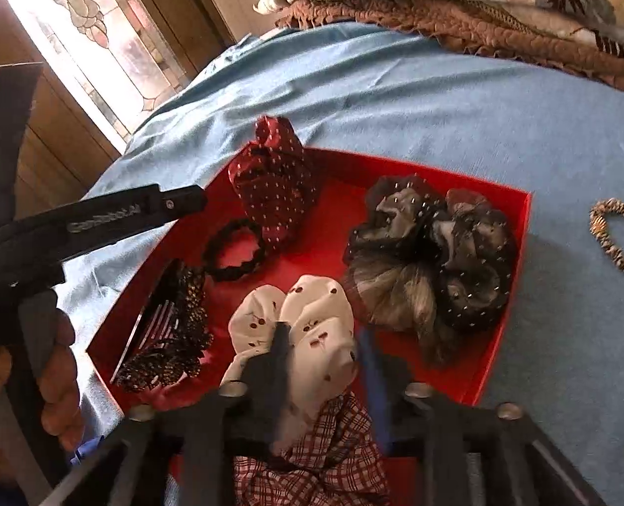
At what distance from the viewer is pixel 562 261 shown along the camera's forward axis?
0.485 feet

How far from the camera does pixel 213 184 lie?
24.8 cm

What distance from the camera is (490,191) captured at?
0.522 ft

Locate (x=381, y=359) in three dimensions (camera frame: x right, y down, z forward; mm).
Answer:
(23, 35, 95)

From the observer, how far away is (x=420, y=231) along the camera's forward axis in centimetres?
14.7

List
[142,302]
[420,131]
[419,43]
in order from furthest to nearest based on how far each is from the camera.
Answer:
[419,43] → [420,131] → [142,302]

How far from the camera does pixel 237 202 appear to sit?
265 mm

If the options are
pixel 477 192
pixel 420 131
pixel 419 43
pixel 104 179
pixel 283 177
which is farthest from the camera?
pixel 104 179

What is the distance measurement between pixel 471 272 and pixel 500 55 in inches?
15.35

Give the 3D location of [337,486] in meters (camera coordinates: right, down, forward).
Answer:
(0.010, 0.101, 0.104)

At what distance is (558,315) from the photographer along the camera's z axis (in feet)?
0.438

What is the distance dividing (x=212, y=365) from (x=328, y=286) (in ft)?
0.329

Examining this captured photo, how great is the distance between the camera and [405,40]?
35.5 centimetres

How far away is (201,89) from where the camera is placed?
51.3 cm

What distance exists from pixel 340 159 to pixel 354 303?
11.6 cm

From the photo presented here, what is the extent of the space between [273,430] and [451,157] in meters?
0.238

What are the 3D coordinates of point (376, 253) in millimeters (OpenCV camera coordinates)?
(34, 0, 158)

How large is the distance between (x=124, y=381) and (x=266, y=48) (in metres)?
0.553

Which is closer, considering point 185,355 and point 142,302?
point 185,355

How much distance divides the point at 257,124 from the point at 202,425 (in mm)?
207

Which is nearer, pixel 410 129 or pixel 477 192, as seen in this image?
pixel 477 192

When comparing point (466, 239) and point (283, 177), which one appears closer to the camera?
point (466, 239)

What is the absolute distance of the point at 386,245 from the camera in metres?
0.155
